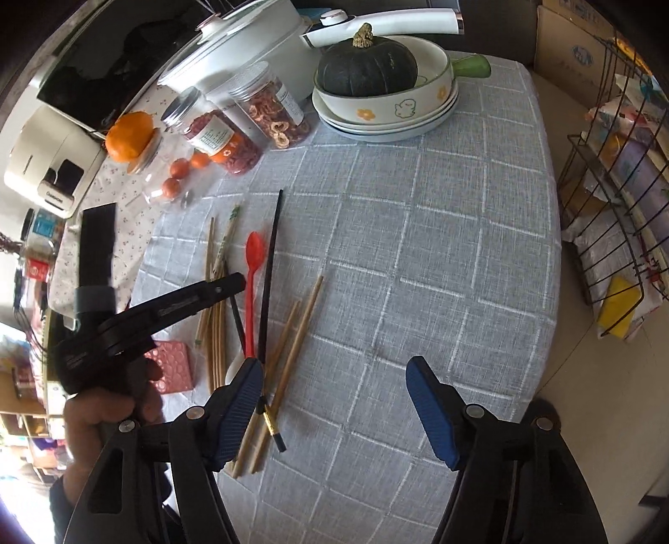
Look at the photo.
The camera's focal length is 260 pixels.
the spot at pixel <351, 108> observed depth (metres)	0.198
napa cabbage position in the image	not in view
the red spoon depth estimate (metres)	0.269
